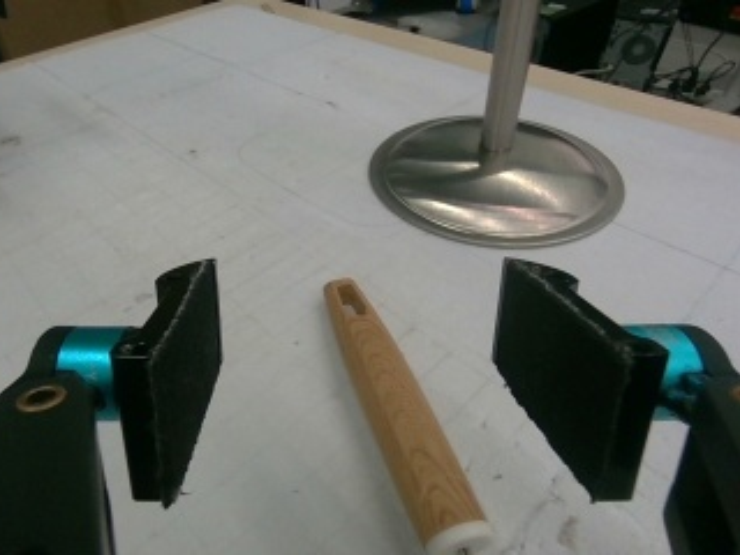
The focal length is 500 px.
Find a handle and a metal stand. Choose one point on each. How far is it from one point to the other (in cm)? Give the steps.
Handle: pixel (435, 491), depth ≈ 14.9 cm
Metal stand: pixel (493, 179), depth ≈ 28.5 cm
Difference in the image plane ≈ 13.8 cm
Depth difference = 28.5 − 14.9 = 13.6 cm
Straight-line distance = √(difference in the image plane² + depth difference²) = √(13.8² + 13.6²) = 19.4 cm
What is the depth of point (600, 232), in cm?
26.0
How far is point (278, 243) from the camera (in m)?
0.27
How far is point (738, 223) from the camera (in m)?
0.26
